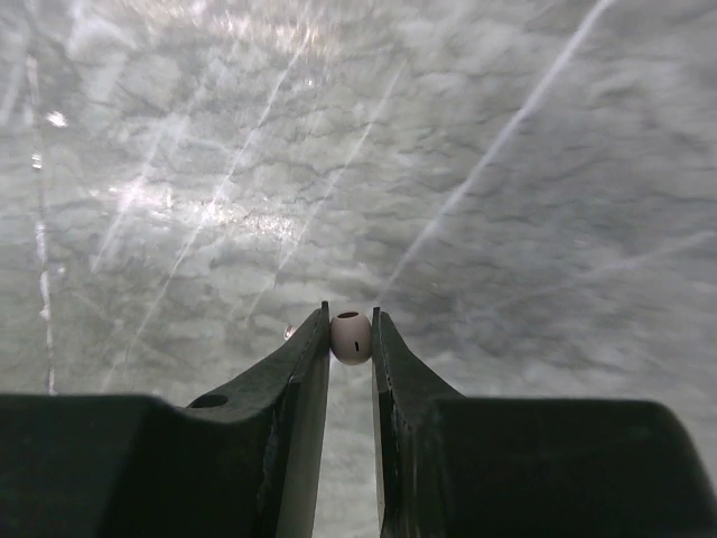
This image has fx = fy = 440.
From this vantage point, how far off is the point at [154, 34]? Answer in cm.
~15.1 cm.
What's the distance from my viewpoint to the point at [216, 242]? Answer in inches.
~6.9 in.
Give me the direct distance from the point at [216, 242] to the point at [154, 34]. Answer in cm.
~7.6 cm.
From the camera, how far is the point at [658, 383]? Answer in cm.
~18.3 cm.
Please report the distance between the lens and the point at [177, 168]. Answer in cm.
~16.7 cm.
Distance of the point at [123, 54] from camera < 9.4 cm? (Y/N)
N.
